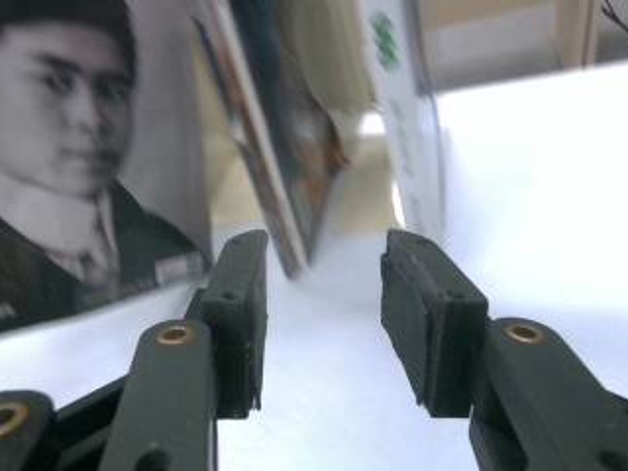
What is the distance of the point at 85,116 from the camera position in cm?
22.5

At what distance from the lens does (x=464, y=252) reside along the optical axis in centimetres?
28.2

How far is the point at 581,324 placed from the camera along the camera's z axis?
0.226 meters

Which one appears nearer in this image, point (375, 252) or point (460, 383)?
point (460, 383)

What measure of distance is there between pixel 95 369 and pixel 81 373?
0.011 metres

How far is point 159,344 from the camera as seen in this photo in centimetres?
6.5

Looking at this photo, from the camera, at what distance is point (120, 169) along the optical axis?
25.0 cm

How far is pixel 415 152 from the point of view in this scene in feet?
0.680

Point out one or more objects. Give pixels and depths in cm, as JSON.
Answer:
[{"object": "portrait book", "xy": [20, 148], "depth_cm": 21.6}]

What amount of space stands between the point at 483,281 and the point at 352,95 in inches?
8.63

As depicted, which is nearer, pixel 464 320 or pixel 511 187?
pixel 464 320

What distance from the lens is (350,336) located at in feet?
0.850

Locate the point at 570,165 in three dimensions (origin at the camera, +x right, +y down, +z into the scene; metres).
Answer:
(0.182, -0.050, 0.313)

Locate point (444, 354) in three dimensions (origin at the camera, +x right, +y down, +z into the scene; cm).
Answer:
(2.3, 2.1, 7.6)

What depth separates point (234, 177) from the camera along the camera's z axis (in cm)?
44.1

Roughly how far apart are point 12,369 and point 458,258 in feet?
1.152

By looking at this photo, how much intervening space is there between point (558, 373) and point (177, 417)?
5.3 centimetres

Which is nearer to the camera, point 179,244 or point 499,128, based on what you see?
point 179,244
